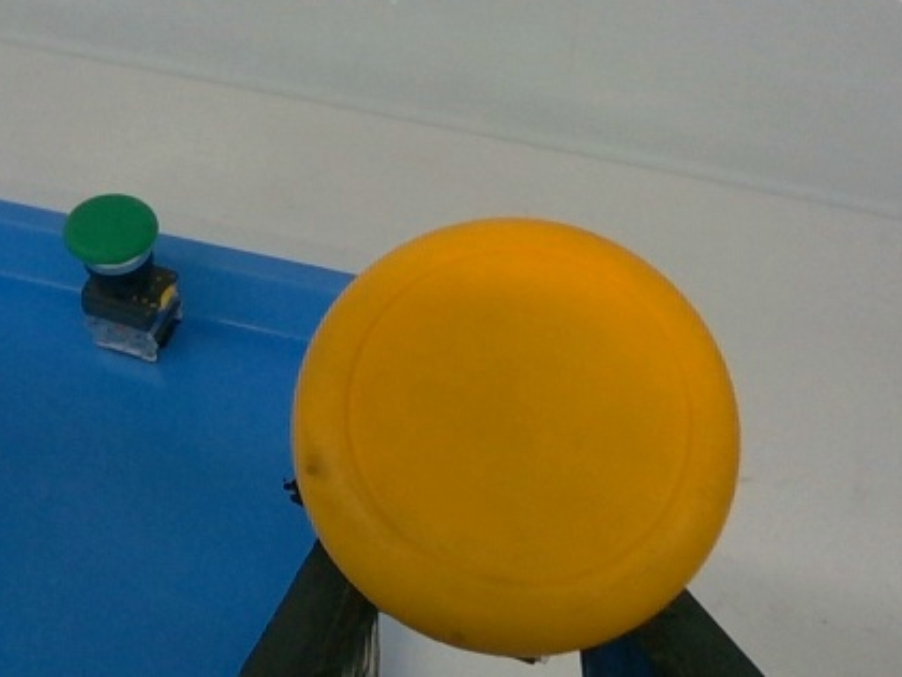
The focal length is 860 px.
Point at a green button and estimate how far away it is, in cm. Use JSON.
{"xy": [112, 228], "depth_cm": 34.8}
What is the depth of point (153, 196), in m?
0.470
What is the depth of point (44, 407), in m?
0.380
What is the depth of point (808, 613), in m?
0.354
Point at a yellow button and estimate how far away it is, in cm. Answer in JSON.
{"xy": [518, 428], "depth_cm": 6.9}
